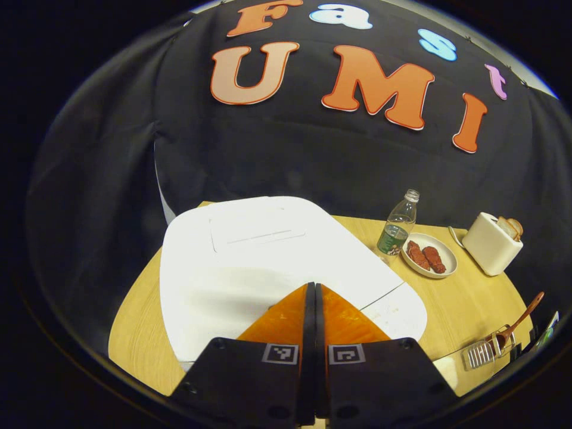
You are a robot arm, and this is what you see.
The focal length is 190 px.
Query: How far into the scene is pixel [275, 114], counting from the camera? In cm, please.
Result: Roughly 53.2 centimeters from the viewpoint.
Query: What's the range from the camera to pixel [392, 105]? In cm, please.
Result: Its depth is about 44.1 centimeters.
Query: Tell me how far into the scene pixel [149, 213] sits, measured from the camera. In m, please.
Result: About 0.710 meters.
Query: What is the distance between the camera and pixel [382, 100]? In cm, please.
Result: It's roughly 43.9 centimeters from the lens.
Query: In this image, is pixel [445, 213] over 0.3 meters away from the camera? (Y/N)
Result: Y.
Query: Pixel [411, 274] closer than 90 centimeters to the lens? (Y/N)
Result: Y.
